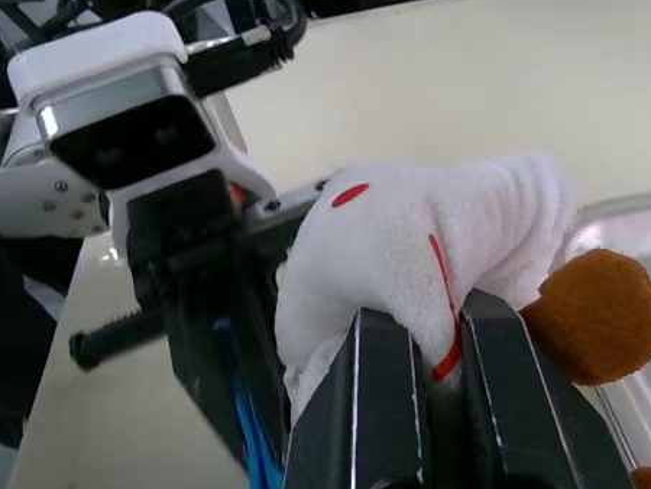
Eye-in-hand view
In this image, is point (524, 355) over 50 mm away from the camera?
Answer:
yes
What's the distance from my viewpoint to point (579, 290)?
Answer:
77 mm
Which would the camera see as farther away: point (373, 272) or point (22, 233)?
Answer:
point (22, 233)
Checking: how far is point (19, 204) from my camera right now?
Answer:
260 mm
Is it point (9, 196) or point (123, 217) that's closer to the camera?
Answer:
point (123, 217)
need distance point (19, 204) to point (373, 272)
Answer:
229 mm
